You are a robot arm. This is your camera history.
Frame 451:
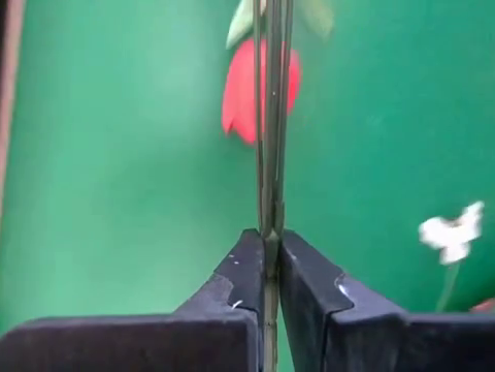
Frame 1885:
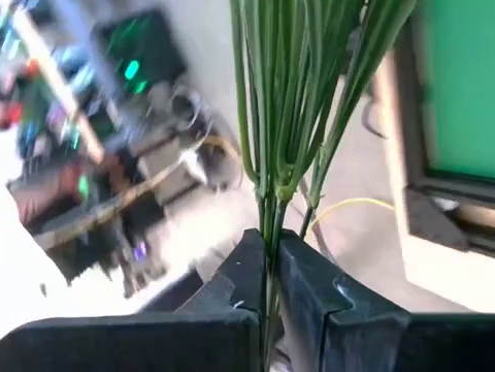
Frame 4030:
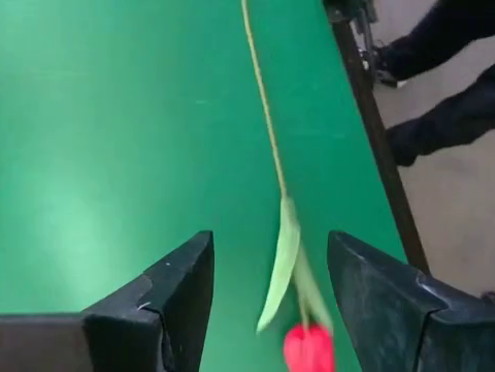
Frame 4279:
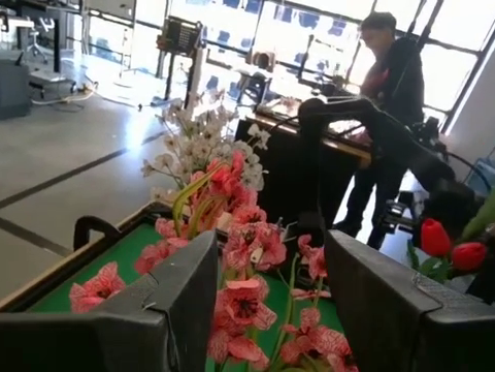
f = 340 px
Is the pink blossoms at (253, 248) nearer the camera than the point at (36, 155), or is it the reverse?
pink blossoms at (253, 248)
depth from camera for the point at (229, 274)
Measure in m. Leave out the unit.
0.198
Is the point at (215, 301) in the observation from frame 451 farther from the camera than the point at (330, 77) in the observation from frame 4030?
No.
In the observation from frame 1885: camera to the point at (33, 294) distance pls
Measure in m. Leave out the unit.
2.838
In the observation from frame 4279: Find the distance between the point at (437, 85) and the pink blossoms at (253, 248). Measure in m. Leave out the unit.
5.508
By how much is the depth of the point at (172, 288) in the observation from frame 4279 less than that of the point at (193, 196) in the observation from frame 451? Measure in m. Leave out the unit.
0.117
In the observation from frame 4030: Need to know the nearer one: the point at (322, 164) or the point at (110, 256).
point at (110, 256)
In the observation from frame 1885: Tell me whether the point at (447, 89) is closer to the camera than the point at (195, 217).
Yes.
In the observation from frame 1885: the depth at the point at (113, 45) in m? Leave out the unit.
2.221
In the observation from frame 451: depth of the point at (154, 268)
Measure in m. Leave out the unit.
0.185
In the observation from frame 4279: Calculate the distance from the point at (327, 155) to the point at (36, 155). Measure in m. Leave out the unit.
2.306
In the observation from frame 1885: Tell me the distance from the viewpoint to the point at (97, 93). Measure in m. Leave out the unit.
2.404
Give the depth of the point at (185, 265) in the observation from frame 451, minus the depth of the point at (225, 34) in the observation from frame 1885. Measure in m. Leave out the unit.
-1.758
